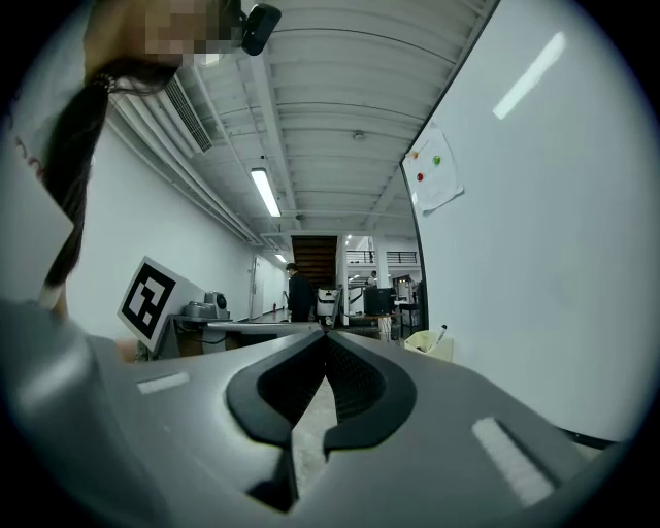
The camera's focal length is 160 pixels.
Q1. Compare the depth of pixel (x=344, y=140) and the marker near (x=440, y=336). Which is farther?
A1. pixel (x=344, y=140)

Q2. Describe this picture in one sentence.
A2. A fisheye view past a gripper's dark jaws shows a white-walled indoor workspace with a large whiteboard on the right, a person with a ponytail close by on the left, and desks and people in the background.

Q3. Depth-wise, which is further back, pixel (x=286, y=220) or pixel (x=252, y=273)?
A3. pixel (x=252, y=273)

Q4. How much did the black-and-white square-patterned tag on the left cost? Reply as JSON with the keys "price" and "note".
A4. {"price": null, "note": "The photo doesn't show what the tag cost, so I can't tell."}

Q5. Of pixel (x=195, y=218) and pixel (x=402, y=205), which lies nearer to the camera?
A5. pixel (x=195, y=218)

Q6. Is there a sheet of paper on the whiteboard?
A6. Yes, there is.

